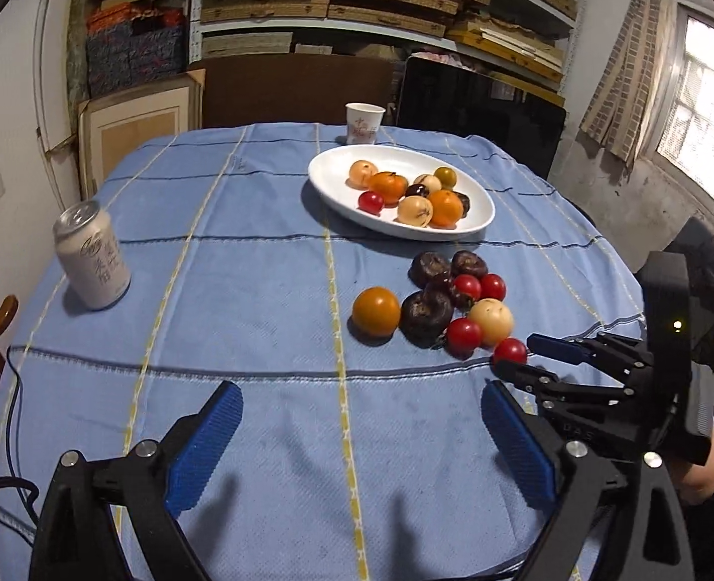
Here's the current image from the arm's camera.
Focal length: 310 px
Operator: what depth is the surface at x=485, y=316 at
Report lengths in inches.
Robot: 10 inches
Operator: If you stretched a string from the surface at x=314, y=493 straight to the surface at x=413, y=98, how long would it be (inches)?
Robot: 56 inches
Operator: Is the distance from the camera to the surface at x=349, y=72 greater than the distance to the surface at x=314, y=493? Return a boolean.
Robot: true
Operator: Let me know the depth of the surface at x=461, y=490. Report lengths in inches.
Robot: 6 inches
